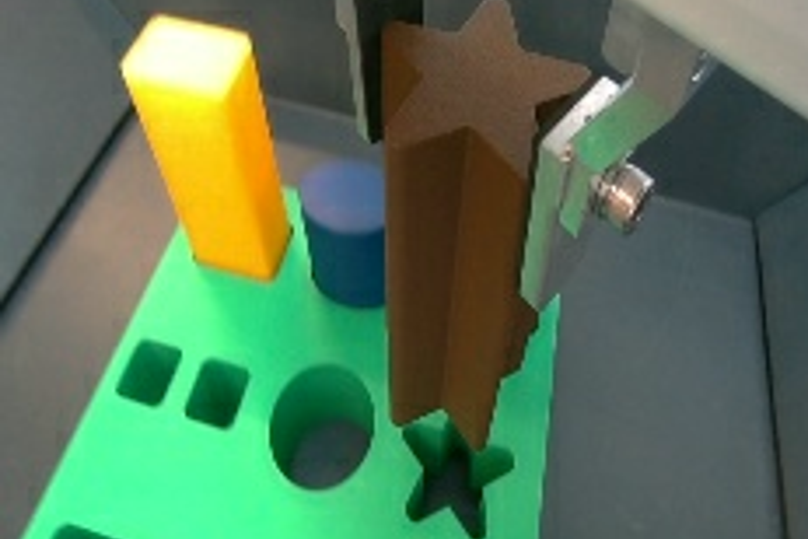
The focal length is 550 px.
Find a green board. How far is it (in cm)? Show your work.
Pixel: (218, 470)
Edge pixels: (69, 455), (540, 497)
Size in the image = sqrt((540 - 69)**2 + (497 - 455)**2) = 473 px
Physical size ~ 22.8 cm
Depth = focal length * physical size / size in the image = 550 * 22.8 / 473 = 26.5 cm
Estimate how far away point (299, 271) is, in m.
0.315
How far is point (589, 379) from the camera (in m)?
0.347
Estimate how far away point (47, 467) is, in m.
0.310
